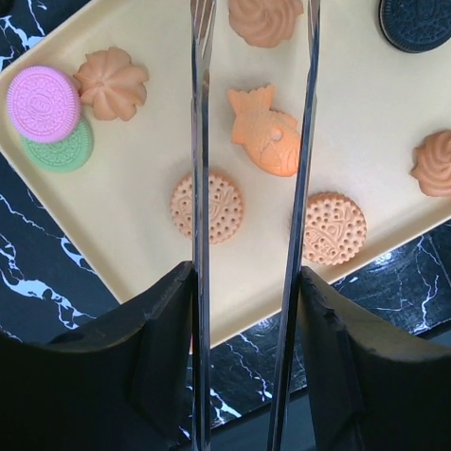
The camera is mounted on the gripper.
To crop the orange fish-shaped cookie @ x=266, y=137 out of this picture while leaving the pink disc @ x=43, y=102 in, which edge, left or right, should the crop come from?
right

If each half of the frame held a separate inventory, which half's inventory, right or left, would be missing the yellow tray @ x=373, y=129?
left

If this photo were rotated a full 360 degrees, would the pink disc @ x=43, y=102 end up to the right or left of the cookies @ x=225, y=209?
left

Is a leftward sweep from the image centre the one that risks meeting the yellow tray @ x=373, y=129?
no

